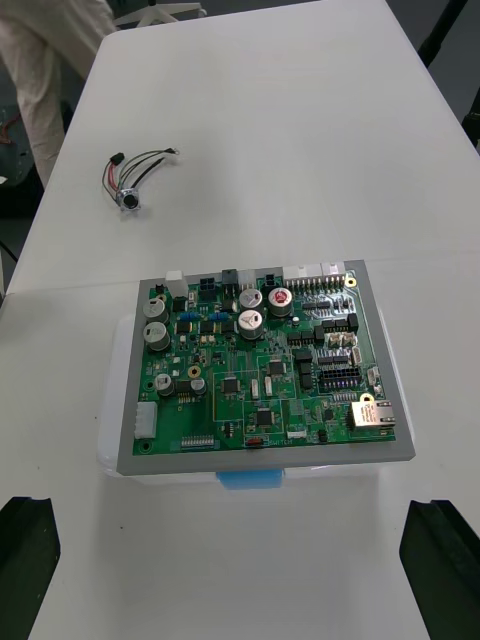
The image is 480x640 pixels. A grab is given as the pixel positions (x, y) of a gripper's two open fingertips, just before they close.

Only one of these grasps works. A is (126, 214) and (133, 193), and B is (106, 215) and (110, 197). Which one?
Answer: A

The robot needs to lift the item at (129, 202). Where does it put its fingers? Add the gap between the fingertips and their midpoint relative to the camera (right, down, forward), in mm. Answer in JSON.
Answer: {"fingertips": [[106, 209], [151, 195]], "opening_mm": 74, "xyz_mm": [-168, -189, 623]}

